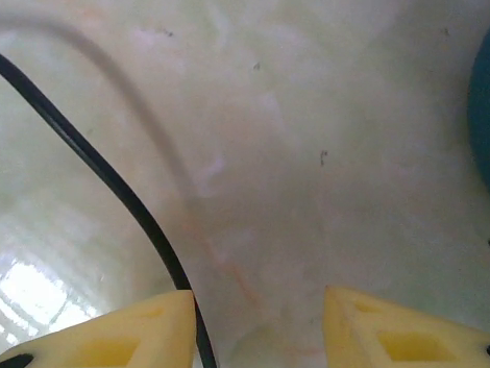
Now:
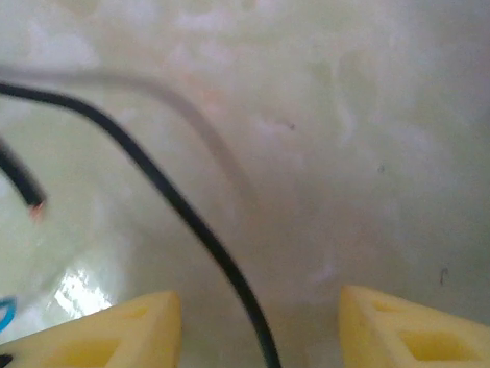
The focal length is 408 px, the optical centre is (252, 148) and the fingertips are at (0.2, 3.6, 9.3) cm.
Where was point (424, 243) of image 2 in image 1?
[304, 129]
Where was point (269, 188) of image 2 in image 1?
[156, 93]
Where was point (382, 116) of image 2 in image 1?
[252, 17]
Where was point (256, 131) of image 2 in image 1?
[137, 41]
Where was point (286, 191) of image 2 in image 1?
[171, 94]
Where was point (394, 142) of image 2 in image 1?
[266, 40]
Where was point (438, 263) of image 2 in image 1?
[317, 146]
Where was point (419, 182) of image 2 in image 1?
[293, 73]
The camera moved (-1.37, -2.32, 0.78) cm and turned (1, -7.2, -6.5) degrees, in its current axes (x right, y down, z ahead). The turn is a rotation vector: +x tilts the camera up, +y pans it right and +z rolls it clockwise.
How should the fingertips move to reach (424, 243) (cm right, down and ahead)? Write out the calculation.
In image 1: (304, 129)
Lens distortion: small
Corrected for the turn = (304, 129) rotated by (-1, 7.2, 6.5) degrees = (359, 145)
Disparity in y = 145 - 243 = -98 px
Pixels from centre = 145 - 148 = -3 px
Depth = (focal length × move down - pixels from centre × move ahead) / disparity = (408 × (-2.32) - (-3) × 0.78) / (-98) = (-946.56 - (-2.34)) / (-98) = -944.22 / (-98) = 9.6 cm
Right of the camera = (x - centre x) × depth / focal length = (424 - 252) × 9.6 / 408 = 4.0 cm
Down from the camera = (y - centre y) × depth / focal length = (243 - 148) × 9.6 / 408 = 2.2 cm
Offset = (right, down, depth) - fingertips = (4.0, 2.2, 9.6) - (0.2, 3.6, 9.3) = (3.8, -1.4, 0.3) cm
If I closed now, would that point be between the fingertips? maybe
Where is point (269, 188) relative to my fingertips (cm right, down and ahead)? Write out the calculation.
In image 1: (156, 93)
Lens distortion: small
Corrected for the turn = (156, 93) rotated by (-1, 7.2, 6.5) degrees = (215, 94)
Disparity in y = 94 - 188 = -94 px
Pixels from centre = 94 - 148 = -54 px
Depth = (focal length × move down - pixels from centre × move ahead) / disparity = (408 × (-2.32) - (-54) × 0.78) / (-94) = (-946.56 - (-42.12)) / (-94) = -904.44 / (-94) = 9.6 cm
Right of the camera = (x - centre x) × depth / focal length = (269 - 252) × 9.6 / 408 = 0.4 cm
Down from the camera = (y - centre y) × depth / focal length = (188 - 148) × 9.6 / 408 = 0.9 cm
Offset = (right, down, depth) - fingertips = (0.4, 0.9, 9.6) - (0.2, 3.6, 9.3) = (0.2, -2.7, 0.3) cm
If I closed now, would that point be between the fingertips? no
